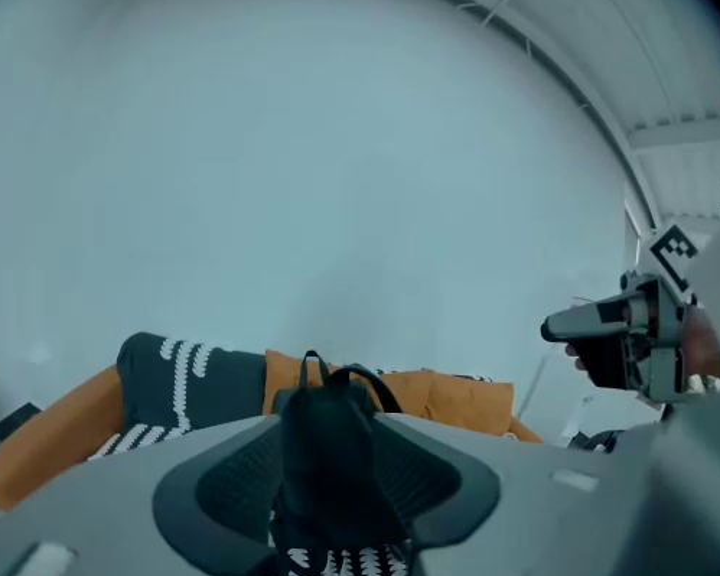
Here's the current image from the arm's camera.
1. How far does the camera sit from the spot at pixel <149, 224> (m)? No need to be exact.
0.56 m
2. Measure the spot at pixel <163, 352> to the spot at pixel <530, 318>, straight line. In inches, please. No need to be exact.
67 in
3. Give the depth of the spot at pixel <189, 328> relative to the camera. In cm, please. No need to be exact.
63 cm
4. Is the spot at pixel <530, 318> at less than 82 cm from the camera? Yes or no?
No
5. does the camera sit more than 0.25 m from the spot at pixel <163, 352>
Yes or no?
Yes
